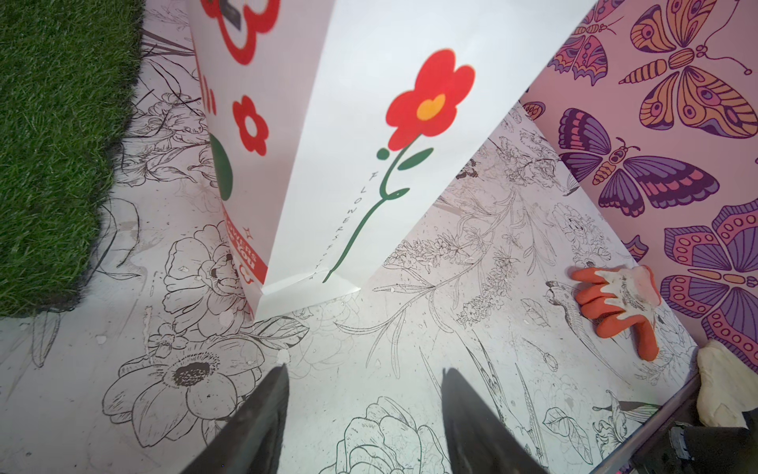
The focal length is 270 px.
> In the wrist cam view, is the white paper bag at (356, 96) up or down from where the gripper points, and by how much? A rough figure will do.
up 86 millimeters
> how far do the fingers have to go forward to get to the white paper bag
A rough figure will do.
28 millimeters
